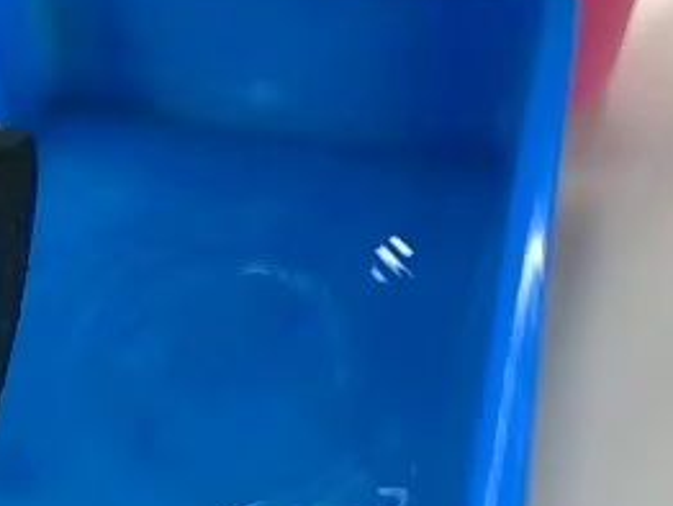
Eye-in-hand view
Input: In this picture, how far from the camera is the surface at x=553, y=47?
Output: 296 millimetres
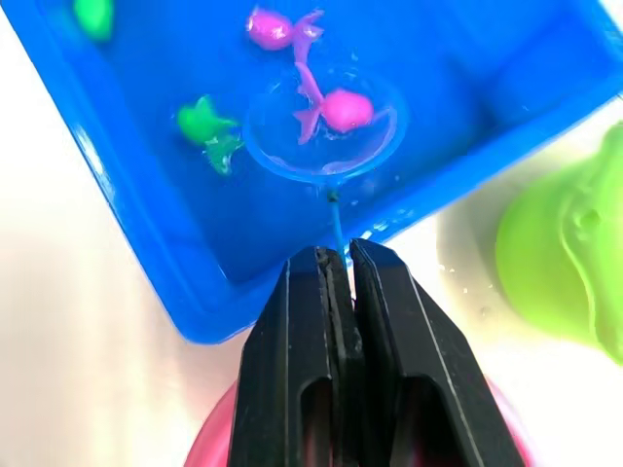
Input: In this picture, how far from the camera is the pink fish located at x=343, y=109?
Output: 175 millimetres
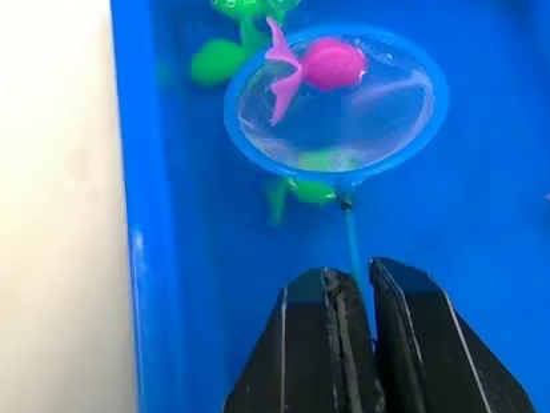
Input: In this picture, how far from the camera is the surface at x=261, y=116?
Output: 173 millimetres
